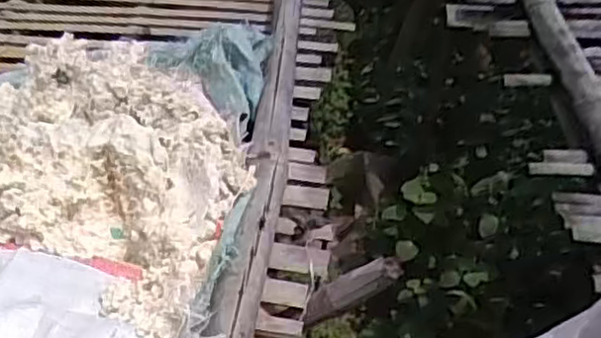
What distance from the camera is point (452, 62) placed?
2413 millimetres

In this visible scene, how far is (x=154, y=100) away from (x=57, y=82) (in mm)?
149

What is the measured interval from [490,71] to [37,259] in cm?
190.5

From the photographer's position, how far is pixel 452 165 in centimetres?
210.2

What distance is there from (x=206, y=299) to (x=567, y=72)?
1024 millimetres

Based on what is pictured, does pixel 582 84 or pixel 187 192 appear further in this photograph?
pixel 582 84

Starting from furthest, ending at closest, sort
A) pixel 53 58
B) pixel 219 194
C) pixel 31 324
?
1. pixel 53 58
2. pixel 219 194
3. pixel 31 324

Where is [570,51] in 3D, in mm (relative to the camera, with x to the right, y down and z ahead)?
(518, -224, 1565)

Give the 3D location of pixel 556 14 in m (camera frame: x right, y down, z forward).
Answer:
(0.555, -0.338, 1.775)

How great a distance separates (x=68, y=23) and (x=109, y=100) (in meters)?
0.579

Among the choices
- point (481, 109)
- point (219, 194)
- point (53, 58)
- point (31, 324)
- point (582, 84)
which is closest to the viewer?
point (31, 324)

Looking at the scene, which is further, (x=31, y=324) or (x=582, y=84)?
(x=582, y=84)

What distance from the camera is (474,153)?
211.5 cm

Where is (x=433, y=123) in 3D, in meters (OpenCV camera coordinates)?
(0.388, -0.132, 2.298)

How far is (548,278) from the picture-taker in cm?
185.6

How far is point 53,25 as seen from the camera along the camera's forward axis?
1.438 meters

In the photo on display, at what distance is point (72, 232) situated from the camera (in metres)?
0.866

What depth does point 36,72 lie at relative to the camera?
999 millimetres

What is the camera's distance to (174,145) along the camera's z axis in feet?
2.938

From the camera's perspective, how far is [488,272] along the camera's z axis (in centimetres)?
147.9

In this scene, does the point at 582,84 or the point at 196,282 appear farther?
the point at 582,84

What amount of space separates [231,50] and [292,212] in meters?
0.289

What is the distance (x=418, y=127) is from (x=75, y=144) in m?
1.552
